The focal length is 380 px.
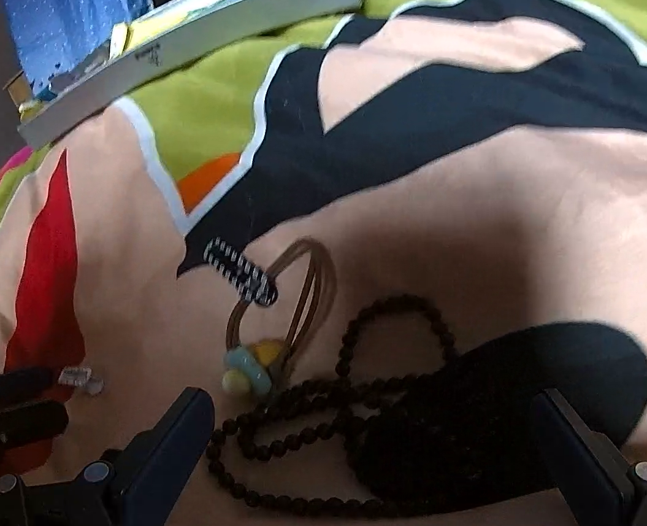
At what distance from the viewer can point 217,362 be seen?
16.0 cm

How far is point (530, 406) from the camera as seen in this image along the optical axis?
102mm

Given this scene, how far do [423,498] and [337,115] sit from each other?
6.78 inches

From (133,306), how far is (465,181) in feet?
0.634

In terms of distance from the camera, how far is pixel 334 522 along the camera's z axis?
0.312ft

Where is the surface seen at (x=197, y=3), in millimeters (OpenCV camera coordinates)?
(-184, -353, 406)

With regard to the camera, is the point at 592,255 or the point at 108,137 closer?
the point at 592,255

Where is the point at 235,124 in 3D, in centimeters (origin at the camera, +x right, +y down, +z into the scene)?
(-5.3, -8.1, 20.7)

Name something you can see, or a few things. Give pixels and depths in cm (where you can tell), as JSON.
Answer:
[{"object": "pastel flower charm", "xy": [249, 366], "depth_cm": 13.8}, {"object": "black-and-white checked clip", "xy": [243, 270], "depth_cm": 18.2}, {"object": "dark bead strand", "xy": [316, 427]}]

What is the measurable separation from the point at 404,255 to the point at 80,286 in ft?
0.757

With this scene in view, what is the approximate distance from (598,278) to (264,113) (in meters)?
0.182

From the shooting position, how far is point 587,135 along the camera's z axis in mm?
127

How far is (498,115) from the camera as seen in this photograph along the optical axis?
14.7cm

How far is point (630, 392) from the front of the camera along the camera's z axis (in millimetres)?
85

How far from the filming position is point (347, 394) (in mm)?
131

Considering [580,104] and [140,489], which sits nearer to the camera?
[140,489]

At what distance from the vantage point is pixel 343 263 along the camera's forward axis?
6.21 inches

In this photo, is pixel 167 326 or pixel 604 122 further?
pixel 167 326
